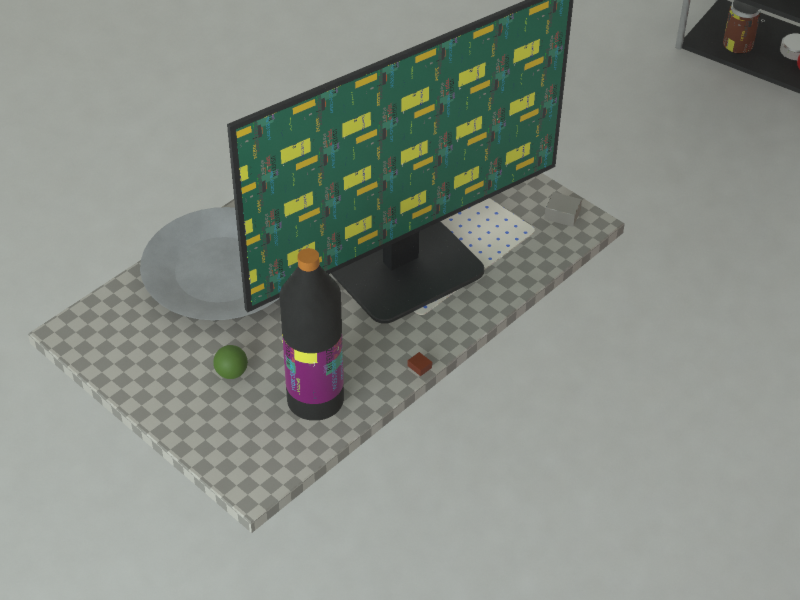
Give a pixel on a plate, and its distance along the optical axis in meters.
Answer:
(197, 266), 2.546 meters

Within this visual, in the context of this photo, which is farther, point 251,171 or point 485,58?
point 485,58

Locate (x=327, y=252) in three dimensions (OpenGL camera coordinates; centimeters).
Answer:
(-11.3, 7.4, -238.6)

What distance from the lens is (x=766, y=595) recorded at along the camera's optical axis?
305.1 cm

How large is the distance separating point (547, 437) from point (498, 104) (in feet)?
3.645

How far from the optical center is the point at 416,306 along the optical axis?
2476mm

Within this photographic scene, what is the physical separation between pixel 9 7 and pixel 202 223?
206.0 centimetres

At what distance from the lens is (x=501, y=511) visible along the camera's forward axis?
318.6cm

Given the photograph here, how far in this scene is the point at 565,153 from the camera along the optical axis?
3960 millimetres

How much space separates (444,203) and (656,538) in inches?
40.52

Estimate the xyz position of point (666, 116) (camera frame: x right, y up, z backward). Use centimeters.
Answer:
(70.8, 48.7, -406.5)

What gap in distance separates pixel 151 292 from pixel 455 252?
0.506 metres

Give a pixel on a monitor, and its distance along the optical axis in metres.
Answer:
(399,160), 2.348 metres

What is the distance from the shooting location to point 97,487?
3.220 meters

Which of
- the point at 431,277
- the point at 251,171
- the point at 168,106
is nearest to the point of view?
the point at 251,171

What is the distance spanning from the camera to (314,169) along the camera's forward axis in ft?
7.372

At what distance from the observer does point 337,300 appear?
2177mm

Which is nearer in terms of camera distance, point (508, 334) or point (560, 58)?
point (560, 58)

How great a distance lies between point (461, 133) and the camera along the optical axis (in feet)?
7.859
